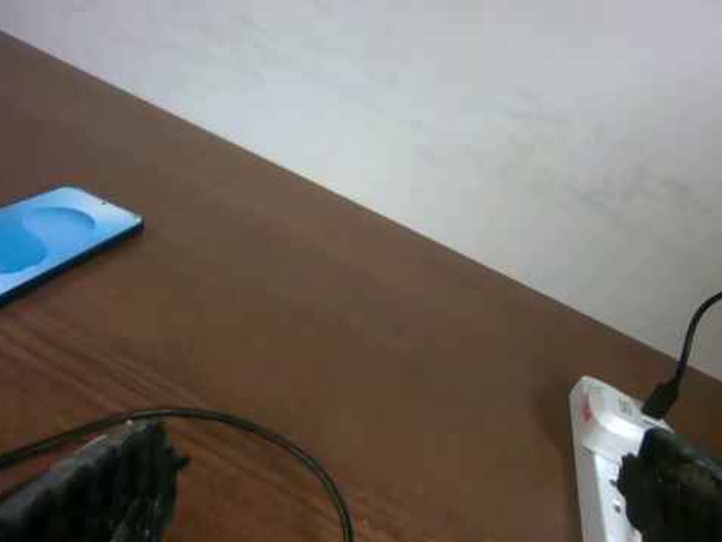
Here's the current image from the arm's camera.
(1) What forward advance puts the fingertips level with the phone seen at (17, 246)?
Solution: Still 0.230 m.
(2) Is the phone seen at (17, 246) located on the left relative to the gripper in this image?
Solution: Yes
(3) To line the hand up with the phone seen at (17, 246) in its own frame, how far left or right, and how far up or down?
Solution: It's 0.265 m to the left and 0.050 m down.
